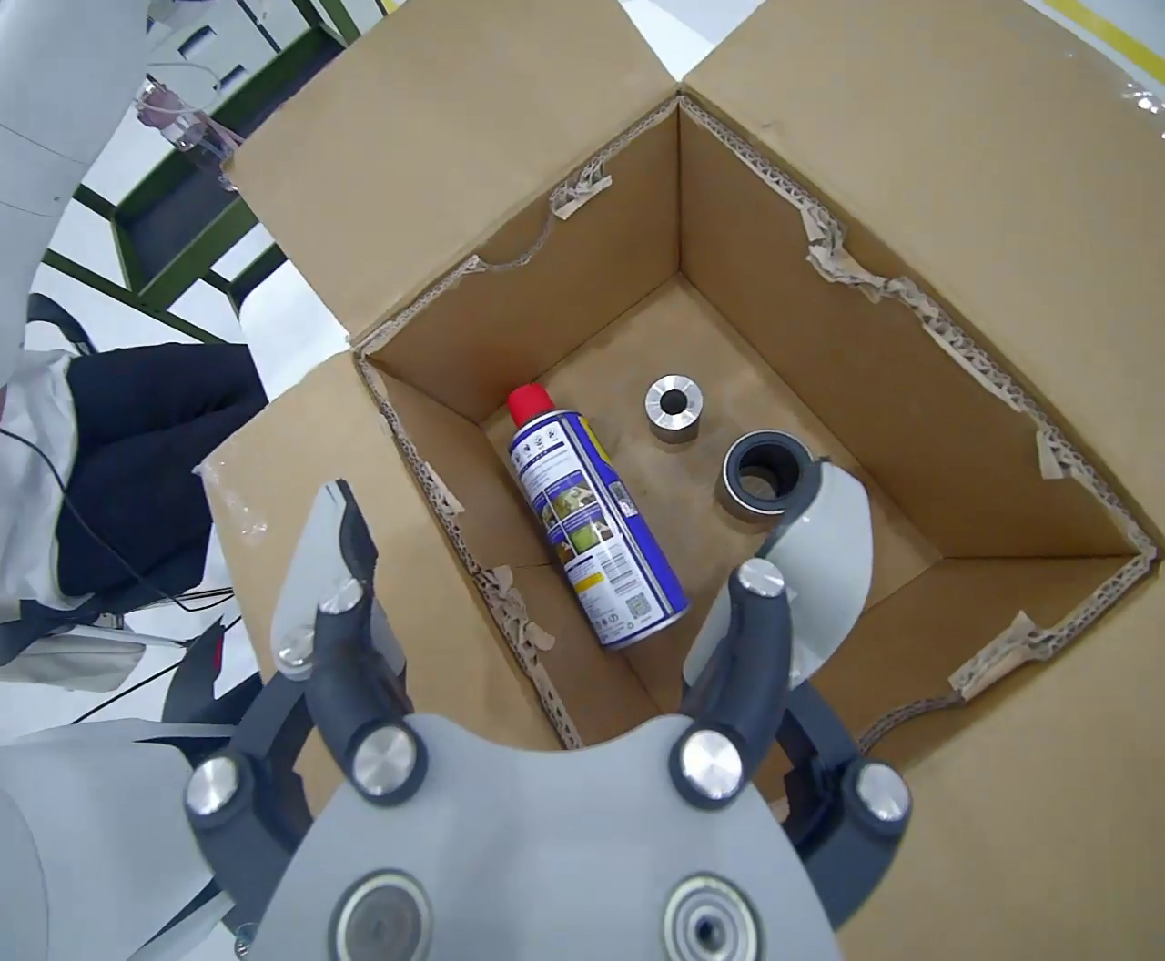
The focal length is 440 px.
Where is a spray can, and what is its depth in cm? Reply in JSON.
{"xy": [621, 575], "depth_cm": 26.7}
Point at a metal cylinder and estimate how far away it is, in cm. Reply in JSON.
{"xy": [673, 401], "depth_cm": 30.3}
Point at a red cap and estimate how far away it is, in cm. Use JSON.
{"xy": [528, 401], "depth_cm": 32.3}
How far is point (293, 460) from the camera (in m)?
0.231
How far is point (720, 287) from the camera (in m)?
0.319
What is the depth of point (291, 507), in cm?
22.5
